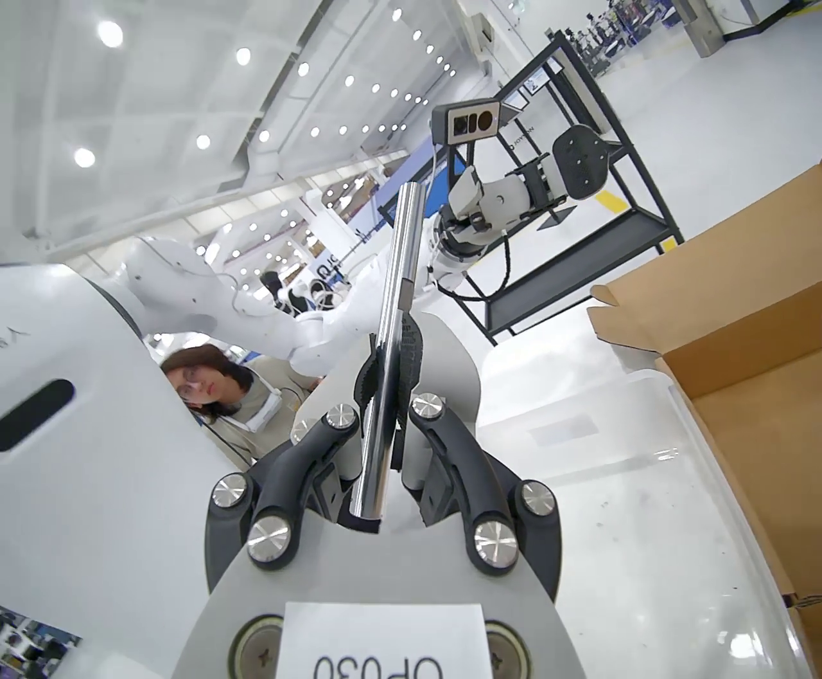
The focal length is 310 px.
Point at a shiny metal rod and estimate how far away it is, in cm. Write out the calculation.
Location: (381, 416)
Edge pixels: (365, 518), (415, 182)
Span in pixels = sqrt((415 - 365)**2 + (518 - 182)**2) = 340 px
Real span ~ 13.7 cm
Distance = focal length * real span / span in pixels = 310 * 13.7 / 340 = 12.5 cm
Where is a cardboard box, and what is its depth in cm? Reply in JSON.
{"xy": [729, 307], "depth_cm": 27.3}
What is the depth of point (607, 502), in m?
0.291
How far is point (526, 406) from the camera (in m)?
0.467
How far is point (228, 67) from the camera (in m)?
3.240
